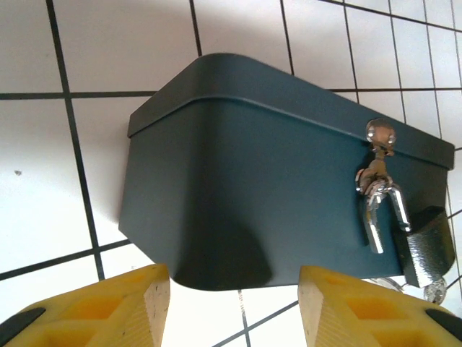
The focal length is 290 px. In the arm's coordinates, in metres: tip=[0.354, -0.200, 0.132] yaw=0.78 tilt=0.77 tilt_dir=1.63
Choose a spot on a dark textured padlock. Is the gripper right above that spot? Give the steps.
Dark textured padlock: at (426, 249)
Where the gripper would land: (233, 279)
Offset right in the image: about 0.098 m
Offset up in the image: about 0.003 m
Image right, in the arm's axes = (cos(yaw), sin(yaw)) = (cos(0.78), sin(0.78)) = (0.711, 0.703)
Image up, in the arm's axes = (-sin(yaw), cos(yaw)) = (-0.703, 0.711)
Move = offset right * image right + offset up * image up = 0.098 * (0.711, 0.703) + 0.003 * (-0.703, 0.711) = (0.068, 0.071) m
Goal = tip + move = (0.354, -0.200) + (0.068, 0.071) = (0.422, -0.129) m
Length of the move = sqrt(0.068^2 + 0.071^2) = 0.098 m
Lined up (within 0.02 m)? 0.098 >= 0.02, so no
